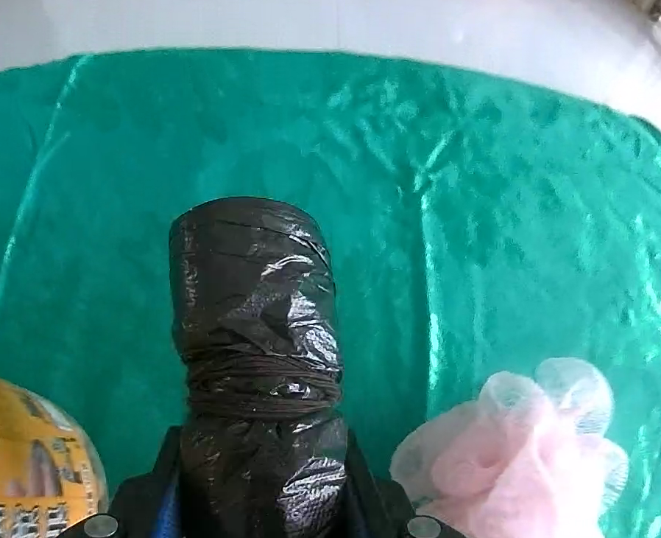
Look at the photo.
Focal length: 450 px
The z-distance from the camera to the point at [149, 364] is 20.6 cm.
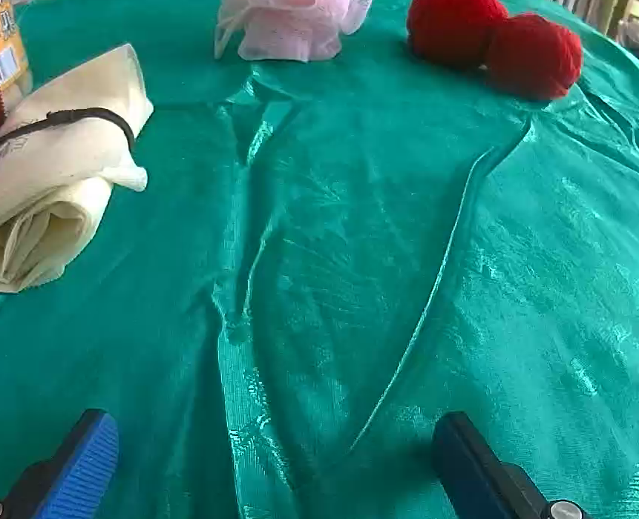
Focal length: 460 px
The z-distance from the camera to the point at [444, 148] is 20.4 cm.
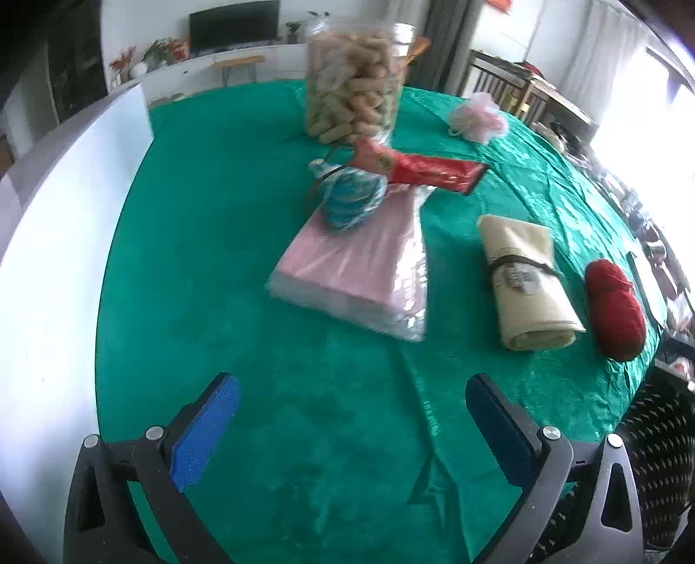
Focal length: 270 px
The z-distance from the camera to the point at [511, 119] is 55.8 cm.
